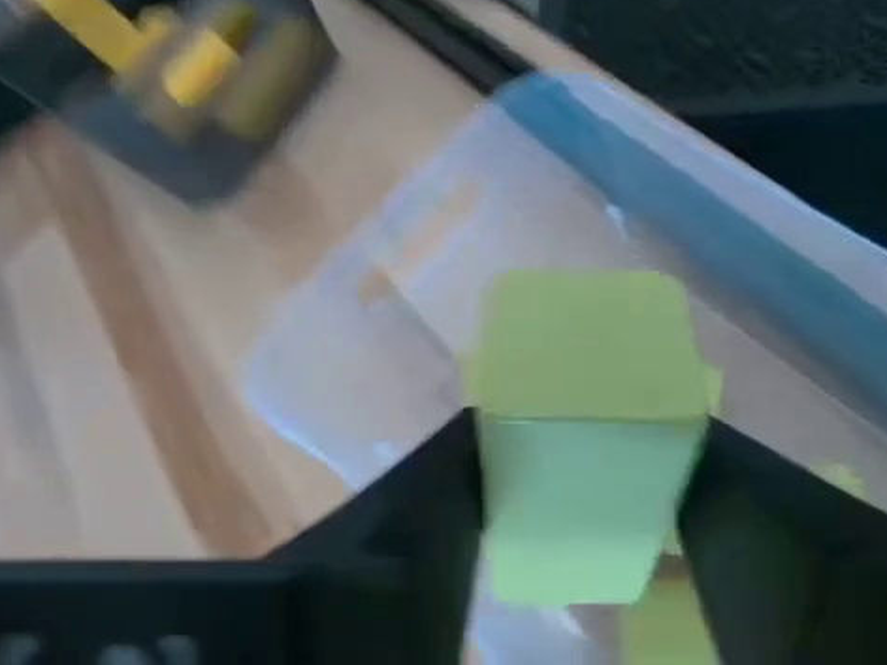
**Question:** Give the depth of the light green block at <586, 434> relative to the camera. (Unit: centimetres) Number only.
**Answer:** 8.2

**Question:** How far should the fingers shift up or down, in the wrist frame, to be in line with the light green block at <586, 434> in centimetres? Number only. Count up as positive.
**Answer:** 1.4

